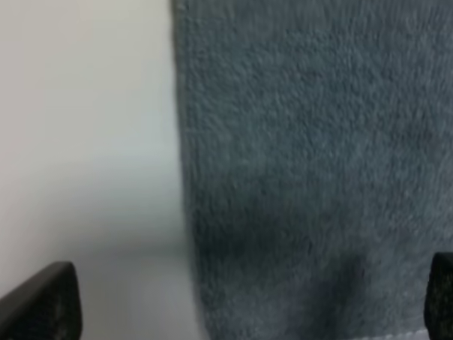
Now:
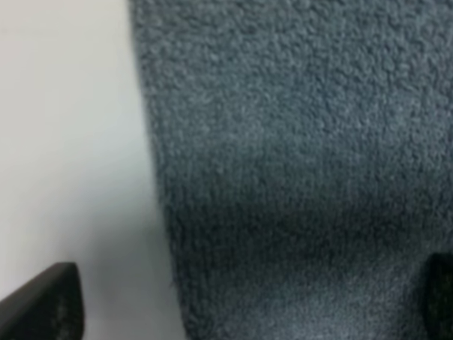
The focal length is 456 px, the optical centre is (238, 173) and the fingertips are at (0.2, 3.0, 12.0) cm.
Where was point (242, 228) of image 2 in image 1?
[248, 225]
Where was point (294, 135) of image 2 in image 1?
[287, 161]
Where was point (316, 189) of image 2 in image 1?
[301, 198]
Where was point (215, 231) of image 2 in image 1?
[229, 228]
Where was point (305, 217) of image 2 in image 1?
[292, 218]
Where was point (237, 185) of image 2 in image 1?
[246, 195]
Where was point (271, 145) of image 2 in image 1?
[271, 167]
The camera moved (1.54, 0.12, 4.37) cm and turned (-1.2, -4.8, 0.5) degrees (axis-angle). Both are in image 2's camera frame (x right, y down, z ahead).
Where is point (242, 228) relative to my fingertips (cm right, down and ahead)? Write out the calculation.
Match in image 1: (248, 225)
Lens distortion: small
With the camera's turn undone = (248, 225) rotated by (1.2, 4.8, -0.5) degrees = (287, 215)
Parallax in x = 287 - 242 = 45 px
Pixels from centre = 287 - 238 = 49 px
Depth = (focal length · move right - pixels from centre · move ahead) / parallax = (456 · 1.54 - 49 · 4.37) / 45 = (702.24 - 214.13) / 45 = 488.11 / 45 = 10.8 cm
Right of the camera = (x - centre x) · depth / focal length = (242 - 238) · 10.8 / 456 = 0.1 cm
Down from the camera = (y - centre y) · depth / focal length = (228 - 173) · 10.8 / 456 = 1.3 cm
Offset = (right, down, depth) - fingertips = (0.1, 1.3, 10.8) - (0.2, 3.0, 12.0) = (-0.1, -1.7, -1.2) cm
Between the fingers? no
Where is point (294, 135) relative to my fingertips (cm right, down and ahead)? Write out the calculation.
Match in image 1: (287, 161)
Lens distortion: small
With the camera's turn undone = (287, 161) rotated by (1.2, 4.8, -0.5) degrees = (326, 151)
Parallax in x = 326 - 294 = 32 px
Pixels from centre = 326 - 238 = 88 px
Depth = (focal length · move right - pixels from centre · move ahead) / parallax = (456 · 1.54 - 88 · 4.37) / 32 = (702.24 - 384.56) / 32 = 317.68 / 32 = 9.9 cm
Right of the camera = (x - centre x) · depth / focal length = (294 - 238) · 9.9 / 456 = 1.2 cm
Down from the camera = (y - centre y) · depth / focal length = (135 - 173) · 9.9 / 456 = -0.8 cm
Offset = (right, down, depth) - fingertips = (1.2, -0.8, 9.9) - (0.2, 3.0, 12.0) = (1.0, -3.8, -2.1) cm
Between the fingers? no
